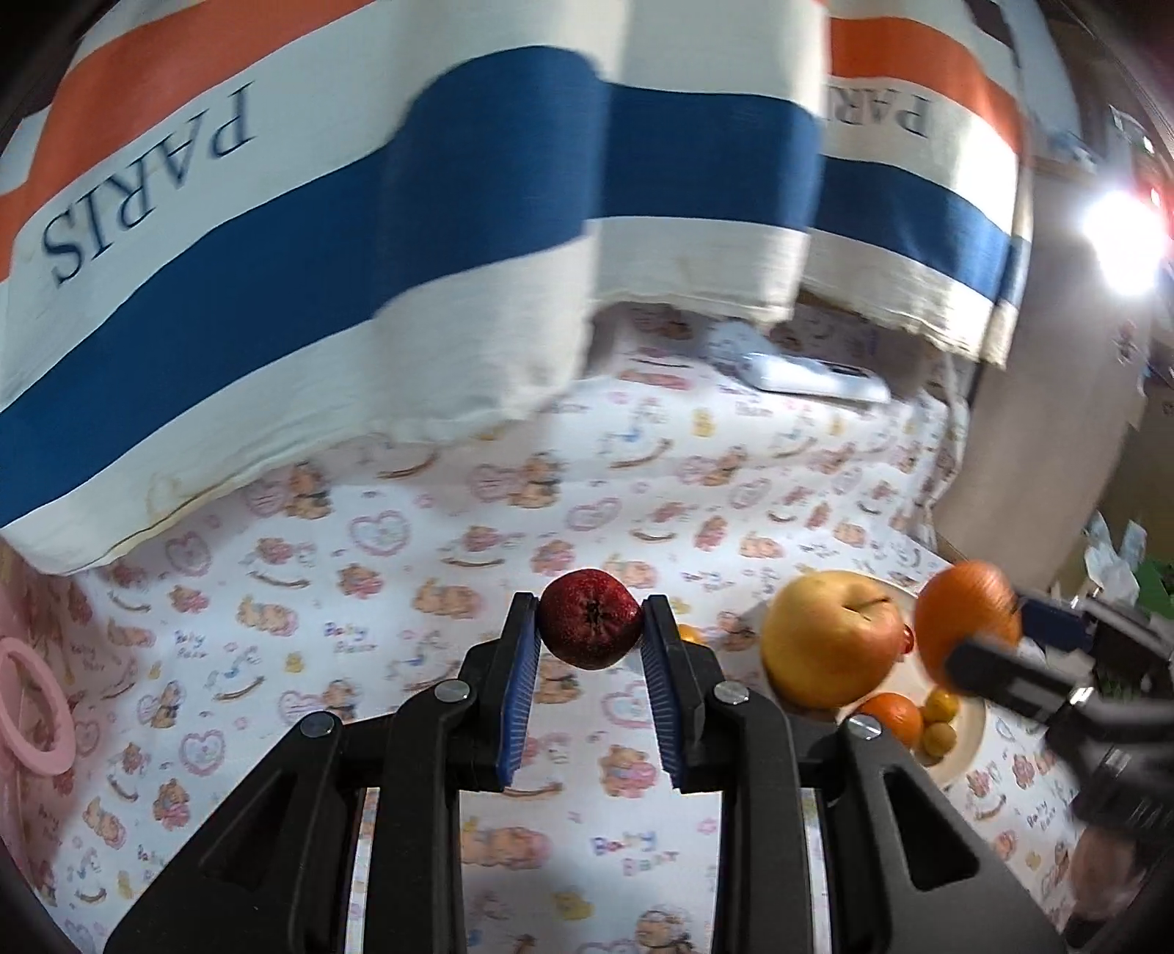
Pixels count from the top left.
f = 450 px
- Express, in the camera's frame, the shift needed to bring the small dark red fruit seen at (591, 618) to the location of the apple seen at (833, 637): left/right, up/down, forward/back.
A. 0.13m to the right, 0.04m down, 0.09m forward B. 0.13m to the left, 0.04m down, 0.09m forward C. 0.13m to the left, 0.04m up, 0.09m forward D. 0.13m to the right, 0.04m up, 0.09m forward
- A. 0.13m to the right, 0.04m down, 0.09m forward
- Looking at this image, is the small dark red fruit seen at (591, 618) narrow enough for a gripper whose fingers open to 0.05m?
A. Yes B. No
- A. Yes
